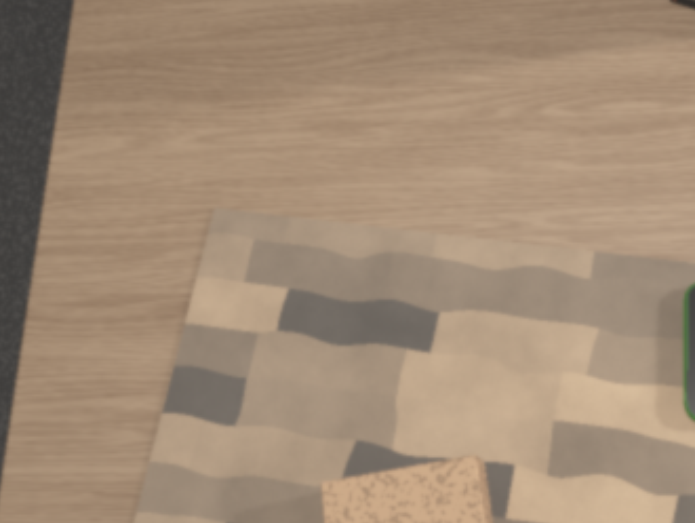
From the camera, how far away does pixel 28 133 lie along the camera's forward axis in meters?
1.774

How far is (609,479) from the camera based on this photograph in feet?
2.253

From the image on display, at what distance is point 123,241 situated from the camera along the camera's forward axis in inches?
31.98

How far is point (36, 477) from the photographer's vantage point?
2.566ft
